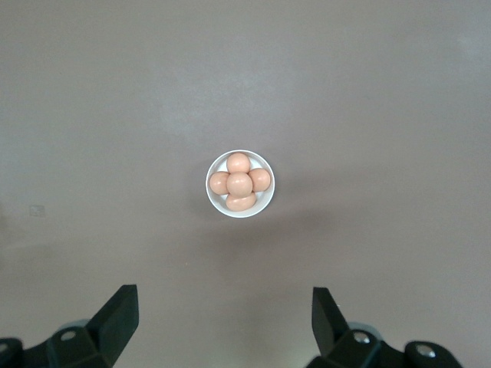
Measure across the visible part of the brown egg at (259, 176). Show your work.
Real size: about 3.8 cm
Edge pixels: (257, 168), (263, 190)
Size in the image = sqrt((263 - 257)^2 + (190 - 168)^2) = 23 px
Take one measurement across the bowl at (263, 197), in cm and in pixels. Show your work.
Real size: about 12.1 cm
Edge pixels: (205, 184), (274, 184)
Size in the image = 274 - 205 = 69 px
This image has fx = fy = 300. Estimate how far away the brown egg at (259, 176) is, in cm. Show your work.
Distance = focal length * real size / size in the image = 300 * 3.8 / 23 = 49.6 cm
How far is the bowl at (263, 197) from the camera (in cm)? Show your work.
Distance = focal length * real size / size in the image = 300 * 12.1 / 69 = 52.6 cm
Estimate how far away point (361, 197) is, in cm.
56.5
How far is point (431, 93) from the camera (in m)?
0.537
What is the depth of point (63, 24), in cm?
51.5
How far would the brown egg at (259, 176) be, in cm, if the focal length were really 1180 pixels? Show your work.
Distance = focal length * real size / size in the image = 1180 * 3.8 / 23 = 195.0 cm
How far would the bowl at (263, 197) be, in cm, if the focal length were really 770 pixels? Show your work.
Distance = focal length * real size / size in the image = 770 * 12.1 / 69 = 135.0 cm
